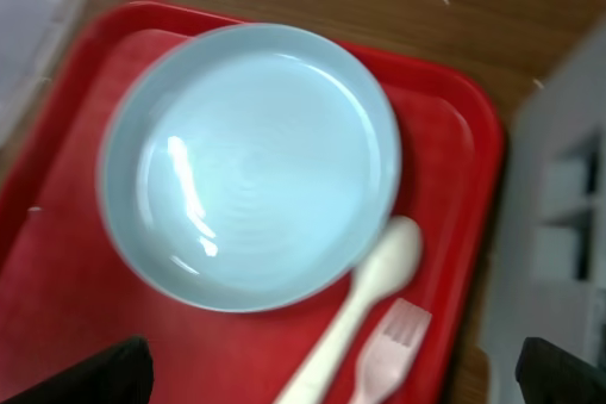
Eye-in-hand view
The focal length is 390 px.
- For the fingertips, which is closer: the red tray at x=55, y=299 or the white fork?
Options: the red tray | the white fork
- the white fork
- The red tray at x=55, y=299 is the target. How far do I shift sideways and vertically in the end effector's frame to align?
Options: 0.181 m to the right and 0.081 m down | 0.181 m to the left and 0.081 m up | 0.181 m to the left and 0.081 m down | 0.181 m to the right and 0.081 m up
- 0.181 m to the left and 0.081 m down
